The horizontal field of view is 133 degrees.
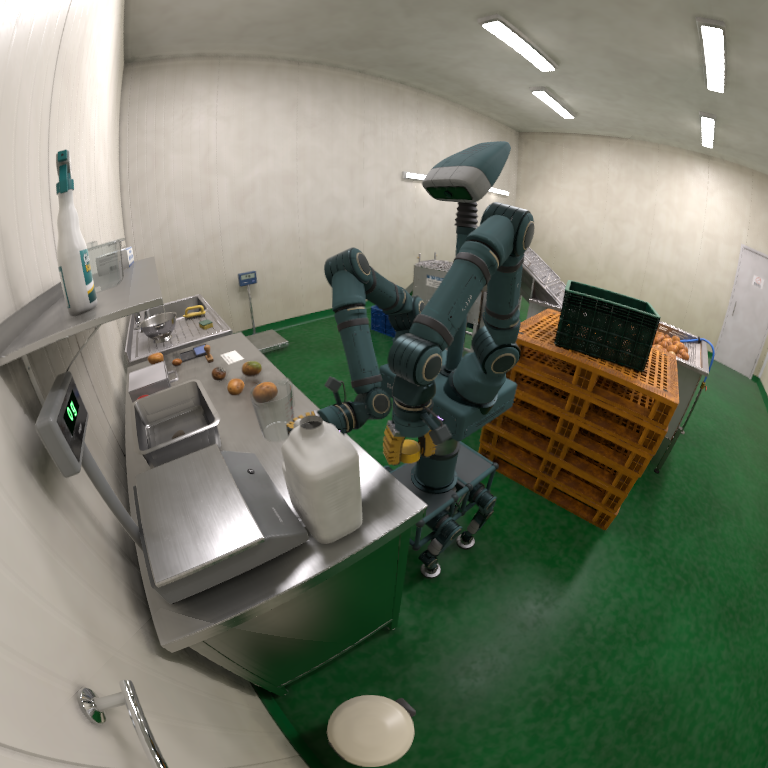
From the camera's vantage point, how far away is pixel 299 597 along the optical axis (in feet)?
1.923

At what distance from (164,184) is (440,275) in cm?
309.4

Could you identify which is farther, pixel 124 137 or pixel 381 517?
pixel 124 137

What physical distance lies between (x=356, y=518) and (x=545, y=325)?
172.8 cm

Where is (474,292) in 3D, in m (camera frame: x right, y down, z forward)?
(0.149, -0.151, 0.517)

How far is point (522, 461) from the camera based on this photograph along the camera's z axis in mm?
1857

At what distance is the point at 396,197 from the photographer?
4417 mm

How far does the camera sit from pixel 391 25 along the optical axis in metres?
1.868

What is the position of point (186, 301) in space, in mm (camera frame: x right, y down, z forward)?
(-1675, -700, 2405)

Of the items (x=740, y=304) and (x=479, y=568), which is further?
(x=740, y=304)

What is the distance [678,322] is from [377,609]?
6680 millimetres

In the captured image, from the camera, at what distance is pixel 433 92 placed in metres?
3.775

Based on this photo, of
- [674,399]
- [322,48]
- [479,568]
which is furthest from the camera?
[322,48]

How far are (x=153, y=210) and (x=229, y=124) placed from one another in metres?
1.271

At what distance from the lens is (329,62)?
2.705 metres

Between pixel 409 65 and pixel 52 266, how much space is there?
4.592m

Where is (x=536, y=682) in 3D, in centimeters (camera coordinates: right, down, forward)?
(63.4, 124.1, 87.1)

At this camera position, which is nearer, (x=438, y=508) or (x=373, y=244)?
(x=438, y=508)

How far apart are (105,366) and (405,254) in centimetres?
471.3

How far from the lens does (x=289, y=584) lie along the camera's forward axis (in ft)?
1.757

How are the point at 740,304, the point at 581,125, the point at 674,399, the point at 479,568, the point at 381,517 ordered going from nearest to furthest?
1. the point at 381,517
2. the point at 674,399
3. the point at 479,568
4. the point at 740,304
5. the point at 581,125

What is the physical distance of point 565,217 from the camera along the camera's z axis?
5471 mm

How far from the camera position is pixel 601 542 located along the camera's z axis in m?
1.458
